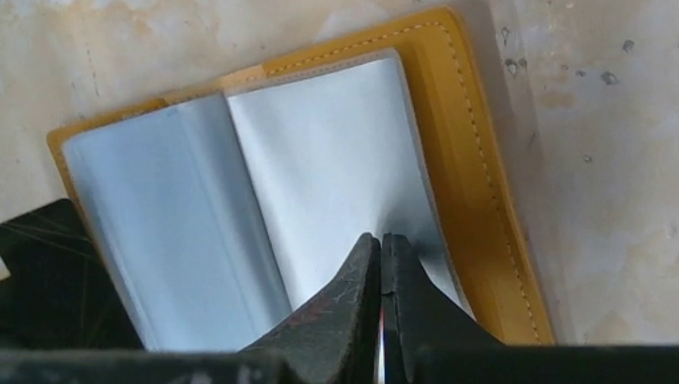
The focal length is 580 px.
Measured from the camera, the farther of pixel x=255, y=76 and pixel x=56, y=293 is pixel x=56, y=293.
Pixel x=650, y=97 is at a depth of 11.2 centimeters.
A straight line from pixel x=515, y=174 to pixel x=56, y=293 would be 15.0 centimeters long.
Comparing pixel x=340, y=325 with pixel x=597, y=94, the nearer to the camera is pixel x=340, y=325.
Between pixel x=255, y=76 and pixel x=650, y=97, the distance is 10.1 centimeters.
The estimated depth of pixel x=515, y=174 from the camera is 13.2 centimeters.
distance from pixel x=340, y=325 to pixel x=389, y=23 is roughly 7.8 centimeters
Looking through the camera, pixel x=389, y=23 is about 13.5 centimeters away.
